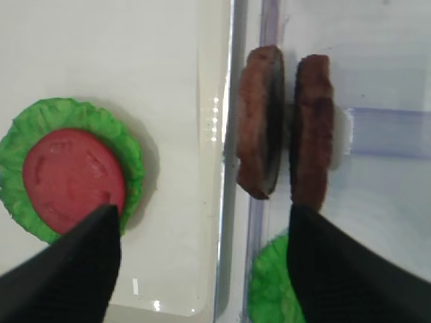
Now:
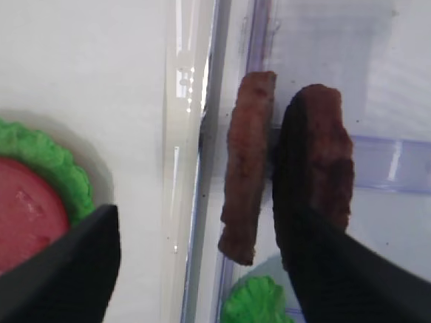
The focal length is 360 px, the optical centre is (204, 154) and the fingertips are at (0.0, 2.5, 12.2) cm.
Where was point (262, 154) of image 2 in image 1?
[262, 99]
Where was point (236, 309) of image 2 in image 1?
[265, 267]
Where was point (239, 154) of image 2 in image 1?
[245, 99]
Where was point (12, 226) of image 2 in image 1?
[82, 184]
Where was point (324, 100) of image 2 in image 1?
[314, 62]
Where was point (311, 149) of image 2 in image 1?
[301, 94]
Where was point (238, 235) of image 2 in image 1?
[249, 166]
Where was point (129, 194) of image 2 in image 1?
[171, 164]
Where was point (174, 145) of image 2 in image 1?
[206, 121]
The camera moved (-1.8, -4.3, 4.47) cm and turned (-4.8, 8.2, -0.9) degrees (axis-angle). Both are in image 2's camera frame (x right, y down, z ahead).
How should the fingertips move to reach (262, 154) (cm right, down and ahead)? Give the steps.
Match in image 1: (262, 99)
Lens distortion: small
Corrected for the turn = (262, 99) rotated by (4.8, -8.2, 0.9) degrees = (212, 69)
Parallax in y = 69 - 154 = -85 px
Pixels from centre = 69 - 154 = -85 px
Depth = (focal length · move down - pixels from centre · move ahead) / parallax = (360 · (-4.3) - (-85) · 4.47) / (-85) = (-1548 - (-379.95)) / (-85) = -1168.05 / (-85) = 13.7 cm
Right of the camera = (x - centre x) · depth / focal length = (262 - 204) · 13.7 / 360 = 2.2 cm
Down from the camera = (y - centre y) · depth / focal length = (154 - 154) · 13.7 / 360 = 0.0 cm
From the fingertips = (right, down, depth) - fingertips = (2.2, 0.0, 13.7) - (0.0, 2.5, 12.2) = (2.2, -2.5, 1.5) cm
Is that point where the fingertips would close? no
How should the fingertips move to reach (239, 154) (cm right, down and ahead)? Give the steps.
Match in image 1: (245, 99)
Lens distortion: small
Corrected for the turn = (245, 99) rotated by (4.8, -8.2, 0.9) degrees = (195, 68)
Parallax in y = 68 - 154 = -86 px
Pixels from centre = 68 - 154 = -86 px
Depth = (focal length · move down - pixels from centre · move ahead) / parallax = (360 · (-4.3) - (-86) · 4.47) / (-86) = (-1548 - (-384.42)) / (-86) = -1163.58 / (-86) = 13.5 cm
Right of the camera = (x - centre x) · depth / focal length = (239 - 204) · 13.5 / 360 = 1.3 cm
Down from the camera = (y - centre y) · depth / focal length = (154 - 154) · 13.5 / 360 = 0.0 cm
From the fingertips = (right, down, depth) - fingertips = (1.3, 0.0, 13.5) - (0.0, 2.5, 12.2) = (1.3, -2.5, 1.3) cm
Is that point where the fingertips would close? no
